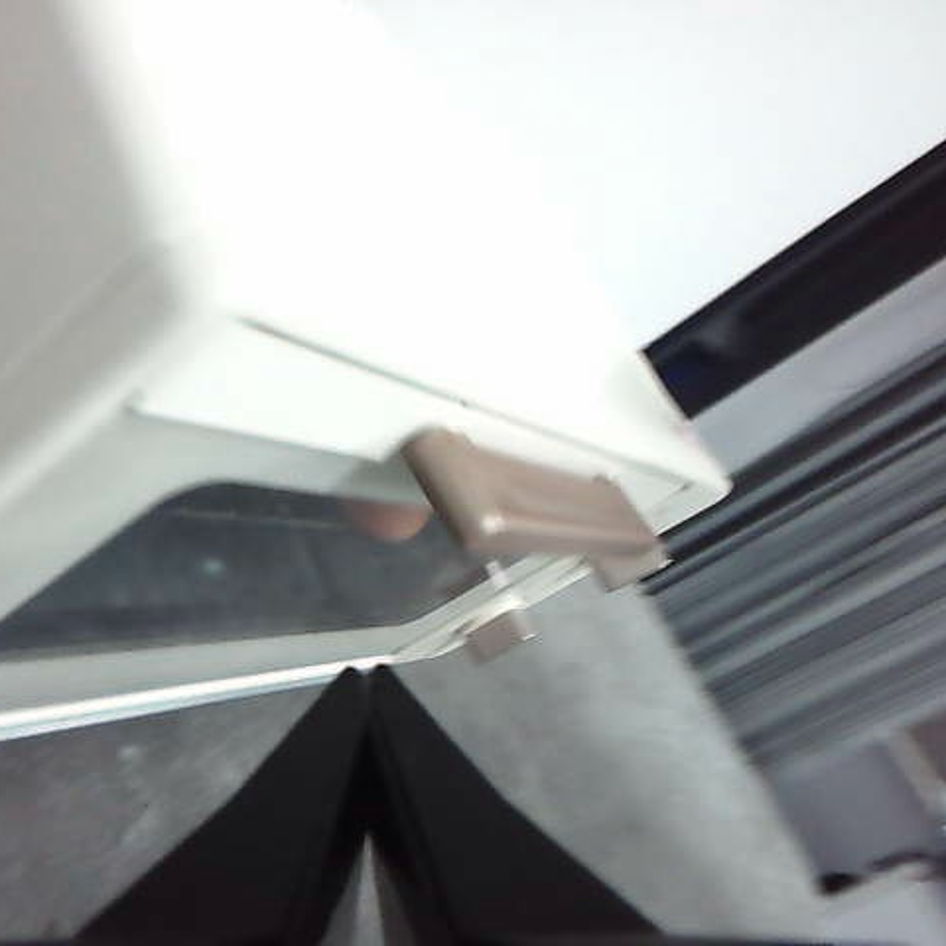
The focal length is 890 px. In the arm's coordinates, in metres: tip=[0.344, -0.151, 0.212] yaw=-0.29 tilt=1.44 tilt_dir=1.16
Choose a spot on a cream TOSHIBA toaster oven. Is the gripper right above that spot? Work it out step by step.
Cream TOSHIBA toaster oven: pixel (180, 365)
Spot straight below the gripper: below the image
Offset right in the image ≈ -0.044 m
Offset up in the image ≈ 0.033 m
Image right, in the arm's axes = (cos(yaw), sin(yaw)) = (cos(-0.29), sin(-0.29)) = (0.958, -0.286)
Image up, in the arm's axes = (-sin(yaw), cos(yaw)) = (0.286, 0.958)
Move = offset right * image right + offset up * image up = -0.044 * (0.958, -0.286) + 0.033 * (0.286, 0.958) = (-0.033, 0.044) m
Goal = tip + move = (0.344, -0.151) + (-0.033, 0.044) = (0.311, -0.107) m
Length of the move = sqrt((-0.033)^2 + 0.044^2) = 0.055 m
Lined up (within 0.02 m)? 0.055 >= 0.02, so no
